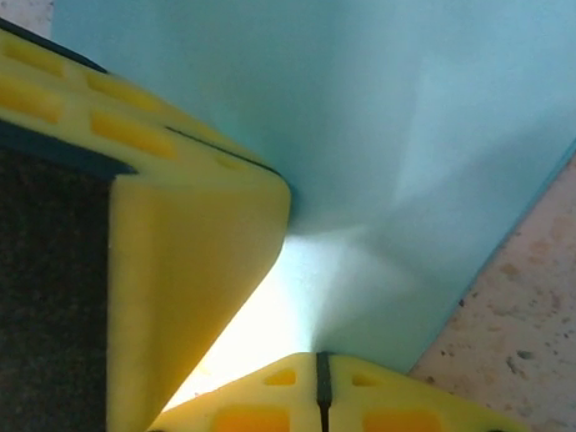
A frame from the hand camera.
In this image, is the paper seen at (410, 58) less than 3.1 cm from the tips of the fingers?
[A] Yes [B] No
B
